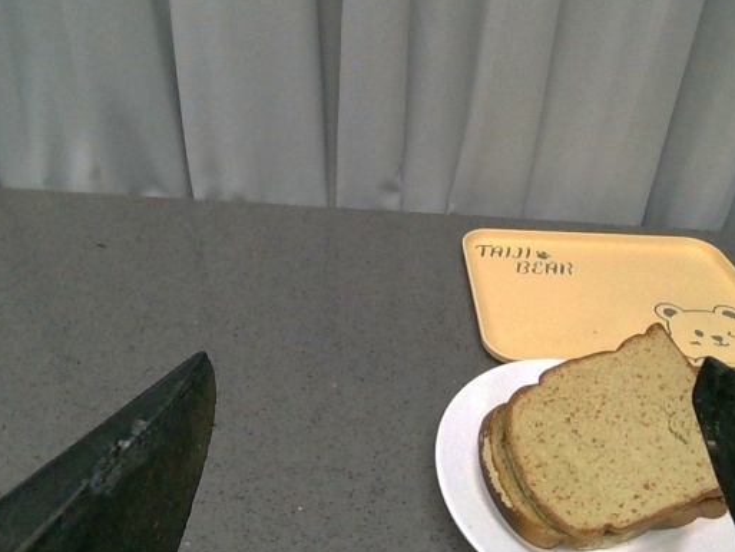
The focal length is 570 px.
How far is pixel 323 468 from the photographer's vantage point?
413 mm

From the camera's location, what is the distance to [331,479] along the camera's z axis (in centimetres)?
40.5

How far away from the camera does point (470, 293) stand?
1.962 ft

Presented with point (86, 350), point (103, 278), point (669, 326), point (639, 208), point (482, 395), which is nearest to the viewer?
point (482, 395)

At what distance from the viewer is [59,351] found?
511 millimetres

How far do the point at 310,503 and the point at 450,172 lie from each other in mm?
448

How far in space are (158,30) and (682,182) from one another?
65.9 cm

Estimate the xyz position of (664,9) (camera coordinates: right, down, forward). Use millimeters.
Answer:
(310, -279, 574)

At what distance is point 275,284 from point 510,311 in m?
0.243

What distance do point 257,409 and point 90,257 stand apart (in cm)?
30.6

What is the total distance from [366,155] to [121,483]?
2.121 ft

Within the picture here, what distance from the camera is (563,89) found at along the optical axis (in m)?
0.636

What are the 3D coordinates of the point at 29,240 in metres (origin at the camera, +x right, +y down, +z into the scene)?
(-0.382, -0.041, 0.663)

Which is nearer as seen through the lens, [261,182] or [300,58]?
[300,58]

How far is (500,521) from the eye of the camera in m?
0.363

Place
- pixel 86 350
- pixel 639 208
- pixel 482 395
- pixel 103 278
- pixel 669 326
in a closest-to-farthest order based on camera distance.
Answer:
1. pixel 482 395
2. pixel 86 350
3. pixel 669 326
4. pixel 103 278
5. pixel 639 208

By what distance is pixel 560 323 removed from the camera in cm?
55.7

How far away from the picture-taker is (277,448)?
42.7cm

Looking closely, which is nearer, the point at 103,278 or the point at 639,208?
the point at 103,278

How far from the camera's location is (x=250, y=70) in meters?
0.647

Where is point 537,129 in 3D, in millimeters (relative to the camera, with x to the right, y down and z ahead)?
(202, -173, 666)

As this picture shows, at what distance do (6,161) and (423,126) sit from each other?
538 mm
